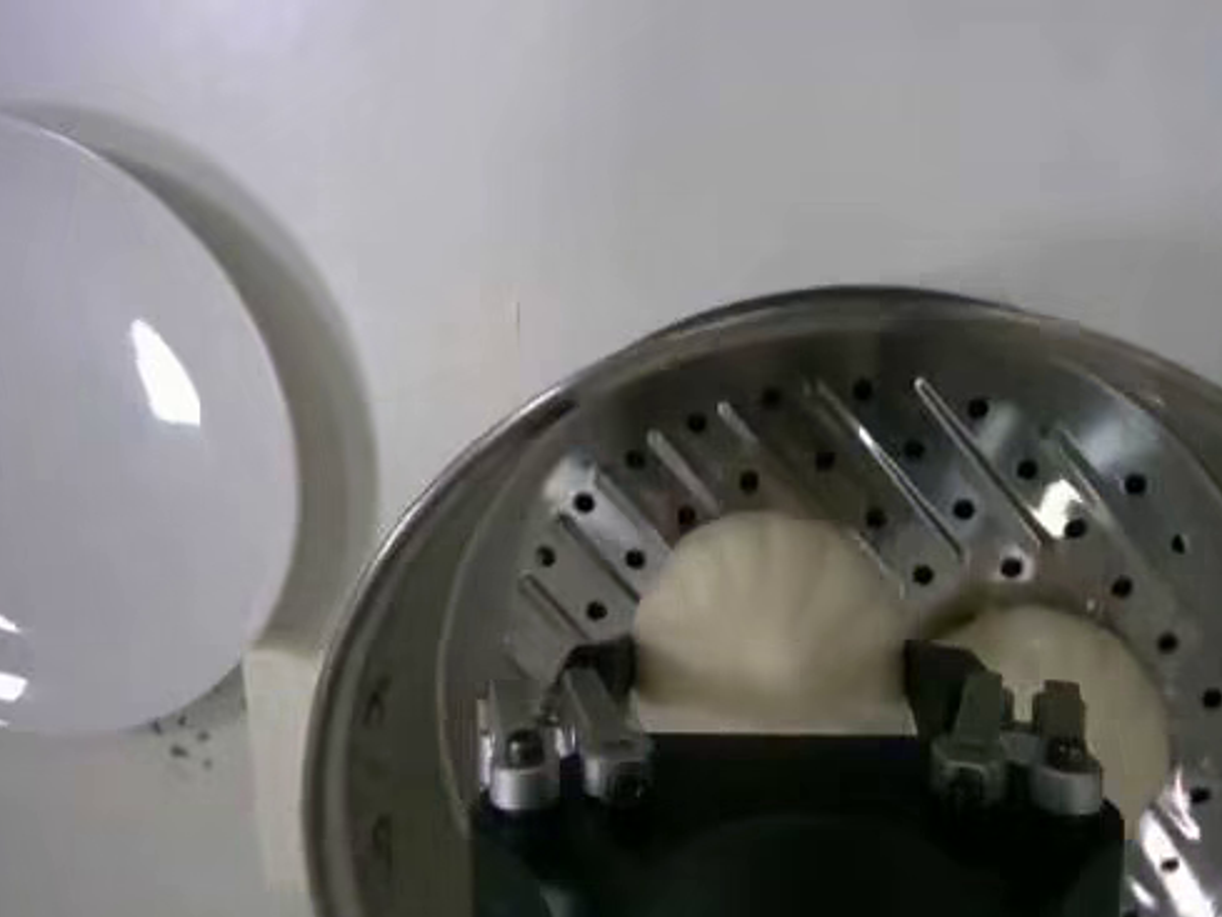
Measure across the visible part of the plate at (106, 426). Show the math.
Real size ~ 29.8 cm
Opposite edges: (108, 163), (108, 728)
Size in the image = 728 - 163 = 565 px
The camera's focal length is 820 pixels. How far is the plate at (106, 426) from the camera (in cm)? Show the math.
Depth = focal length * real size / size in the image = 820 * 29.8 / 565 = 43.2 cm
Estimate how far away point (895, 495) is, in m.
0.26
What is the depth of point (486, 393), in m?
0.41
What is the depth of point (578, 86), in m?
0.38
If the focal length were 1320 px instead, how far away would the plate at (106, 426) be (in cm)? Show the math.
Depth = focal length * real size / size in the image = 1320 * 29.8 / 565 = 69.6 cm
